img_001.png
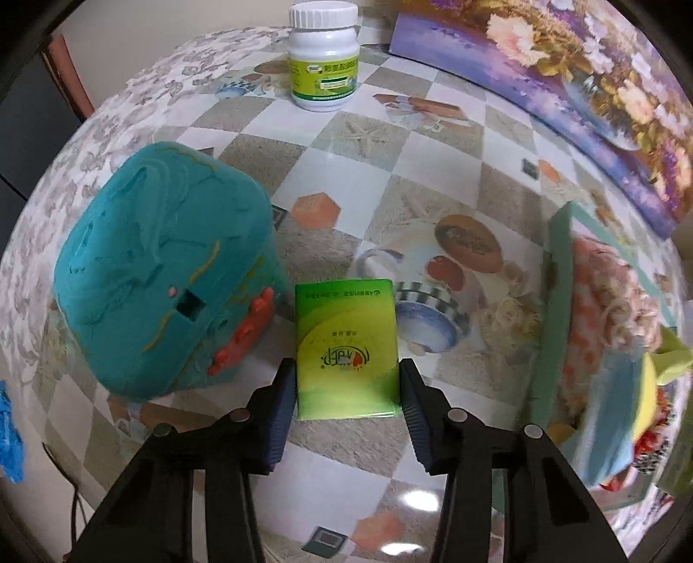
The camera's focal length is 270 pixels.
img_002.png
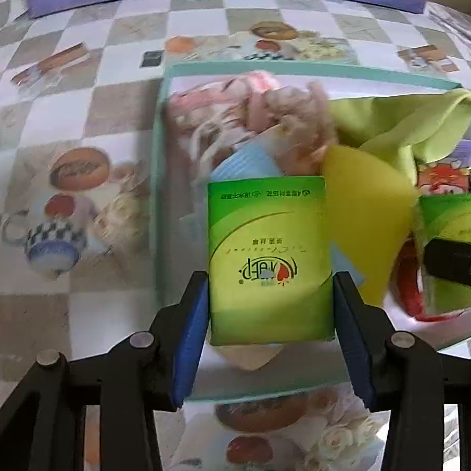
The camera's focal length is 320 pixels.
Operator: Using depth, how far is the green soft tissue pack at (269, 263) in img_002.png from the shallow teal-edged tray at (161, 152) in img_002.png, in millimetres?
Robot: Looks like 123 millimetres.
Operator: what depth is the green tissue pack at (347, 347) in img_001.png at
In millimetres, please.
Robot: The camera is 114 millimetres from the green tissue pack at (347, 347) in img_001.png.
